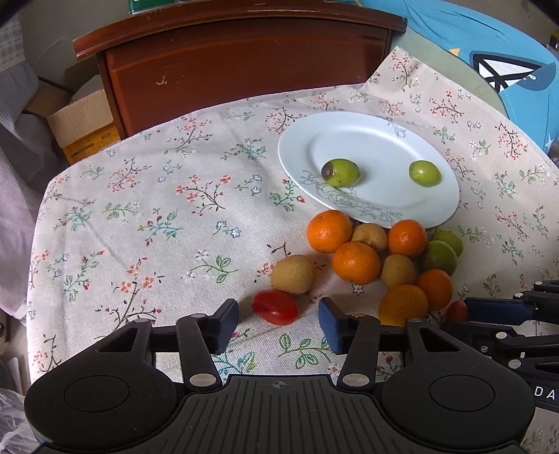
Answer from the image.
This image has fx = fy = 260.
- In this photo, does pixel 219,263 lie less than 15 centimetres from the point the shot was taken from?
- No
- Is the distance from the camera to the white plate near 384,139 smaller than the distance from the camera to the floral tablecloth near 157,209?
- No
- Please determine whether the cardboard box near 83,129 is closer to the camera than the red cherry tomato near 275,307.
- No
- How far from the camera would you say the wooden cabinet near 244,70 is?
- 298 millimetres
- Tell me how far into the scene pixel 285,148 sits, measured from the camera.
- 257 millimetres
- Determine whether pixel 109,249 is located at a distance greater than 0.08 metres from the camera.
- Yes
